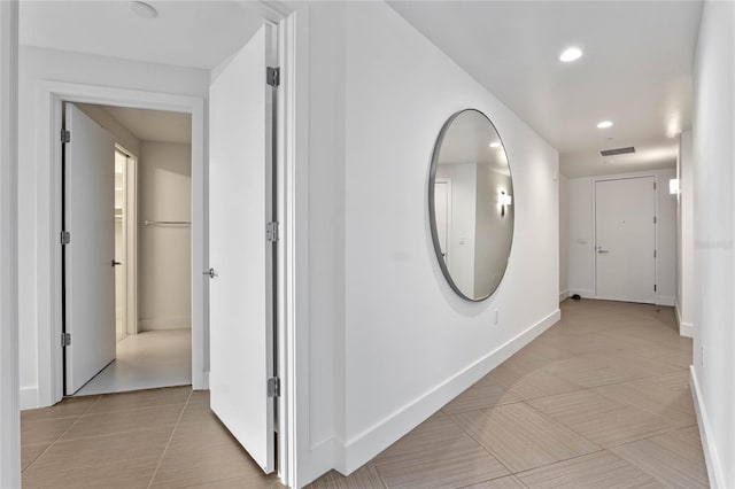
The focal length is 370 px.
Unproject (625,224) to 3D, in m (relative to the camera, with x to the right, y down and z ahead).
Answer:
(4.58, -0.36, 6.54)

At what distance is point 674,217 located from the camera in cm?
613

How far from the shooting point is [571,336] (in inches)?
163

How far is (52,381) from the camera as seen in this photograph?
2408mm

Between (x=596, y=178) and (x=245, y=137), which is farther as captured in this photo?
(x=596, y=178)

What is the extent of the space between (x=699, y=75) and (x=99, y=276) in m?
4.28

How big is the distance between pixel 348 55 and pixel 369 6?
12.9 inches

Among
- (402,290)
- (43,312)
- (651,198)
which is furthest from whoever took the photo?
(651,198)

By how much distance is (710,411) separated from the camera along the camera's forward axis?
1801mm

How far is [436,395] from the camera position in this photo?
230 cm

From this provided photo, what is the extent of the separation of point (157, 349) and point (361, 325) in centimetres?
284

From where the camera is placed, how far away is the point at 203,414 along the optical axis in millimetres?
2275

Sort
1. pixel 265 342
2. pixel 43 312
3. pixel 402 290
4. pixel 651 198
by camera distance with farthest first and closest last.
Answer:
pixel 651 198 > pixel 43 312 > pixel 402 290 > pixel 265 342

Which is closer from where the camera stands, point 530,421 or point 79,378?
point 530,421

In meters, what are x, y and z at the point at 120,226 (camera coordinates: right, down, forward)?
(-2.93, -0.21, 4.36)

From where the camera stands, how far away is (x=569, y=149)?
499 centimetres

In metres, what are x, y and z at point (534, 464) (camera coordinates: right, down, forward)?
(0.80, 1.06, 1.77)

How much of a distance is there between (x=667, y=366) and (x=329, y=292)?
10.6 ft

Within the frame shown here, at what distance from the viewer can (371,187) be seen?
72.1 inches

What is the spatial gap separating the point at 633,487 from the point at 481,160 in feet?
7.00

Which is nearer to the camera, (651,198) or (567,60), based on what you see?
(567,60)

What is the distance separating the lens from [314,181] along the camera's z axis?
1.66 metres

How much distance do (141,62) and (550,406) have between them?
11.9 ft
